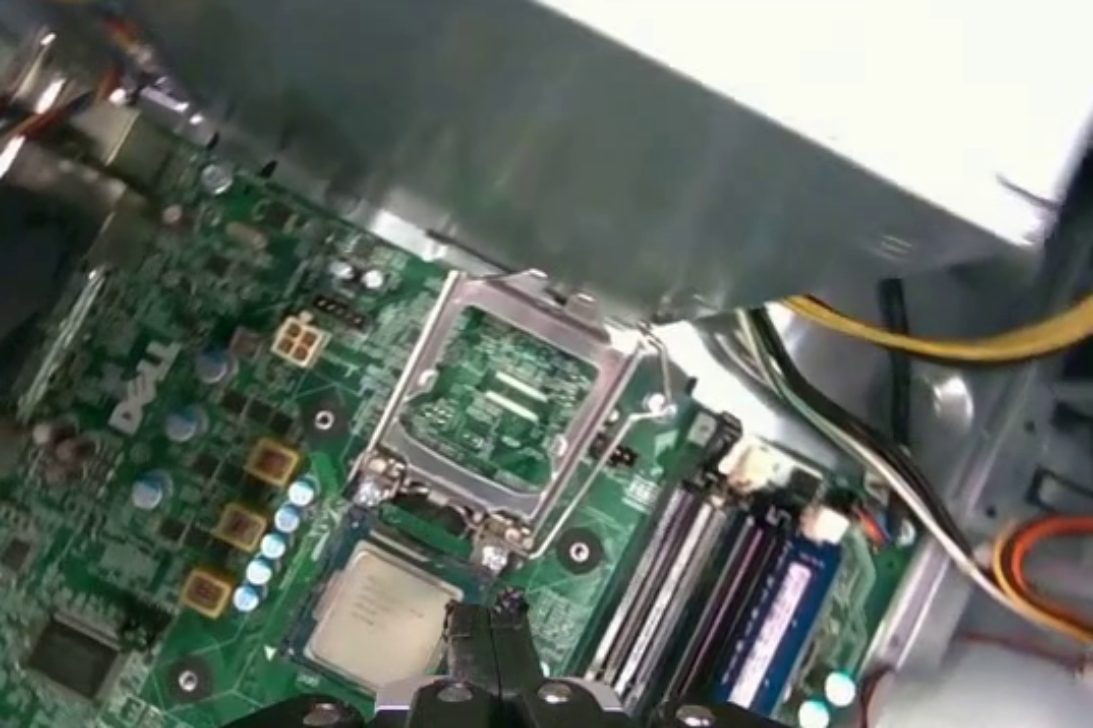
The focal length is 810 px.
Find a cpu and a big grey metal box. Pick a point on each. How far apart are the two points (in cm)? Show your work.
Cpu: pixel (377, 613), depth ≈ 20.4 cm
Big grey metal box: pixel (646, 45), depth ≈ 7.5 cm
Offset across the image ≈ 10.6 cm
Depth offset = 20.4 − 7.5 = 12.9 cm
Distance = √(offset across the image² + depth offset²) = √(10.6² + 12.9²) = 16.7 cm
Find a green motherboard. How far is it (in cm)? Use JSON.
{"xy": [157, 434], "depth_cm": 21.1}
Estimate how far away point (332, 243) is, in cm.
21.8
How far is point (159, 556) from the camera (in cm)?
20.9
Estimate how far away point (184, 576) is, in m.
0.208
